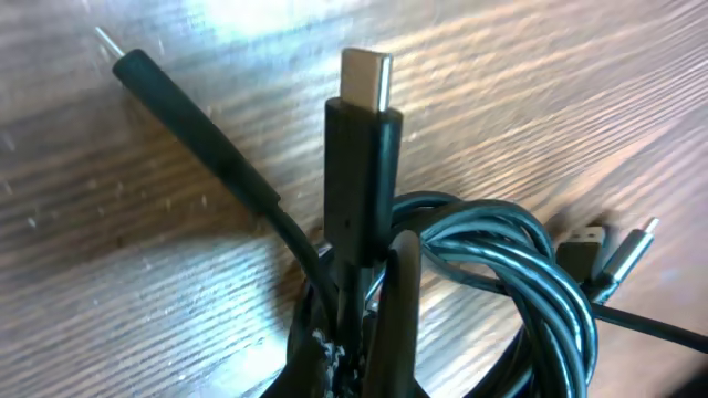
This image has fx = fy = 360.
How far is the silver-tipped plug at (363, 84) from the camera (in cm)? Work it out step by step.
Real size ~ 1.1 cm
Edge pixels: (362, 108), (367, 49)
Size in pixels = sqrt((367 - 362)**2 + (108 - 49)**2) = 59 px
Depth = focal length * real size / size in pixels = 360 * 1.1 / 59 = 6.7 cm
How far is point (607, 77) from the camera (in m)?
0.155
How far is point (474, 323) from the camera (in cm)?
16.4
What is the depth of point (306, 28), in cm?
10.4
